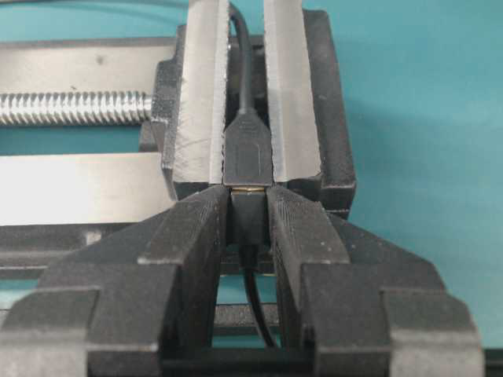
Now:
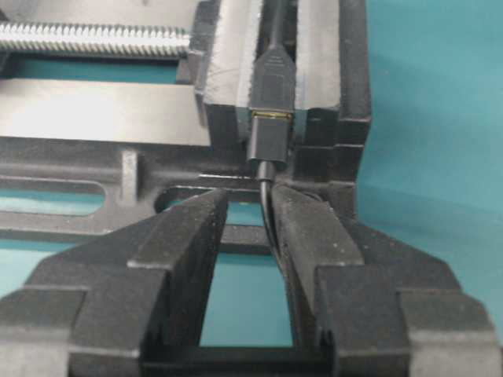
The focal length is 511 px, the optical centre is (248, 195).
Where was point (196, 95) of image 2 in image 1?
[164, 169]
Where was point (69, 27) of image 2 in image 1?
[17, 97]
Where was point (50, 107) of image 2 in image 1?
[1, 189]
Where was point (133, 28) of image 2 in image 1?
[89, 95]
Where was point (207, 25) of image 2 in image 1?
[170, 88]
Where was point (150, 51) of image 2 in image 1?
[109, 118]
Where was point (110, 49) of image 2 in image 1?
[64, 120]
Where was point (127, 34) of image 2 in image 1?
[83, 102]
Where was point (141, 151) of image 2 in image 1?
[106, 231]
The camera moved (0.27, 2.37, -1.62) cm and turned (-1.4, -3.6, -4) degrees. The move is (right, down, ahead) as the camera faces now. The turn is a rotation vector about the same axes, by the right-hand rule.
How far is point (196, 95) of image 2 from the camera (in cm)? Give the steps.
Match in image 1: (164, 169)
Lens distortion: small
Corrected for the turn = (164, 169) rotated by (1.4, 3.6, 4) degrees = (199, 152)
Parallax in y = 152 - 95 = 57 px
Pixels from centre = 152 - 195 = -43 px
Depth = (focal length * move down - pixels from centre * move ahead) / parallax = (511 * 2.37 - (-43) * (-1.62)) / 57 = (1211.07 - 69.66) / 57 = 1141.41 / 57 = 20.0 cm
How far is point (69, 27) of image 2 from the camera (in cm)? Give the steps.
Match in image 1: (17, 97)
Lens distortion: small
Corrected for the turn = (17, 97) rotated by (1.4, 3.6, 4) degrees = (61, 72)
Parallax in y = 72 - 27 = 45 px
Pixels from centre = 72 - 195 = -123 px
Depth = (focal length * move down - pixels from centre * move ahead) / parallax = (511 * 2.37 - (-123) * (-1.62)) / 45 = (1211.07 - 199.26) / 45 = 1011.81 / 45 = 22.5 cm
